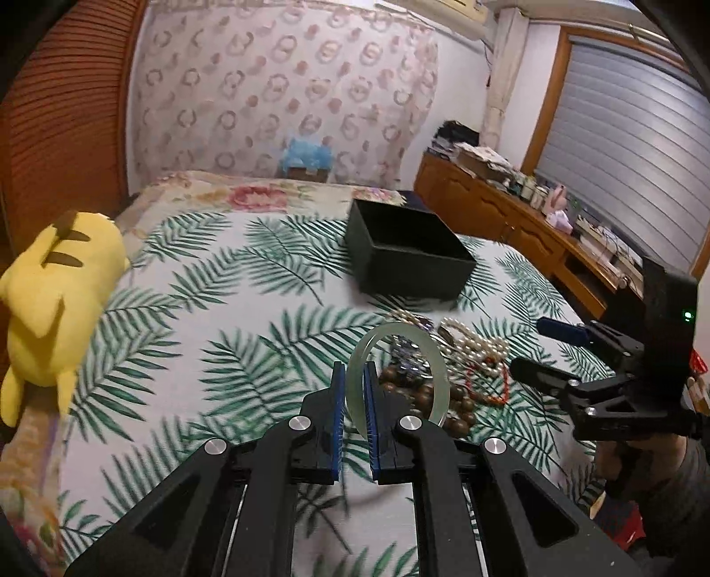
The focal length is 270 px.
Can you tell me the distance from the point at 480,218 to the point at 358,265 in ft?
5.339

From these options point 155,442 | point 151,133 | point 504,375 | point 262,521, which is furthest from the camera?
point 151,133

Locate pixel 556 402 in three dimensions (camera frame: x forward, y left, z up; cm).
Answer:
(22.4, -22.1, -11.1)

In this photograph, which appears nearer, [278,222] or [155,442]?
[155,442]

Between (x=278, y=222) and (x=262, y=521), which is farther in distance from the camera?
(x=278, y=222)

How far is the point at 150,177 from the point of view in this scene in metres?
1.507

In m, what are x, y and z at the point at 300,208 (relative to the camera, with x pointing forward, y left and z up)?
(1.093, 0.229, 0.395)

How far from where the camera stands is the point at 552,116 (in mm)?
1255

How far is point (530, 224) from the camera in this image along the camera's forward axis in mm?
1251

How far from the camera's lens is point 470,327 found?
287mm

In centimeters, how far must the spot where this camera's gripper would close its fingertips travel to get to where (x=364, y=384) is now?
2.0

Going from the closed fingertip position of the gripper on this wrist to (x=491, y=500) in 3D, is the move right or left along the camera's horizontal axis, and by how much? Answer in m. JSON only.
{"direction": "right", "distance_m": 0.035}

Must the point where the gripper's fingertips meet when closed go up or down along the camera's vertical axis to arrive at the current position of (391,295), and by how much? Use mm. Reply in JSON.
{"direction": "up", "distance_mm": 42}

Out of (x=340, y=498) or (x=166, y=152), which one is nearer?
(x=340, y=498)

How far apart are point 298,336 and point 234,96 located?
202.9cm

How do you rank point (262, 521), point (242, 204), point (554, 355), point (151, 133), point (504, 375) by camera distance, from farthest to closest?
point (151, 133) → point (242, 204) → point (554, 355) → point (504, 375) → point (262, 521)

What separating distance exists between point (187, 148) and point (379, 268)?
2.074 meters

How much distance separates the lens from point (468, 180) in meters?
1.658

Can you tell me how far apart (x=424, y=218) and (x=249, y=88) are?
189.3 centimetres

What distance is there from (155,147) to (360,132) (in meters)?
1.605

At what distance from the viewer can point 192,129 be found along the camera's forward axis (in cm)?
141.8

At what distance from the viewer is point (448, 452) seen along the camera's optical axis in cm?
6.4

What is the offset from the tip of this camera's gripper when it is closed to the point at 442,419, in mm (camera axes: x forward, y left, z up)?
(12, -51, -33)

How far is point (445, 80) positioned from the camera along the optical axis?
5.318ft

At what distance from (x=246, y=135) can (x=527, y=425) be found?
2.154 metres

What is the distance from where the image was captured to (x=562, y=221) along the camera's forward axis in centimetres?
113.9

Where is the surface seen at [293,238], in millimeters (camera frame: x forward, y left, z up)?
(339, 79, 82)
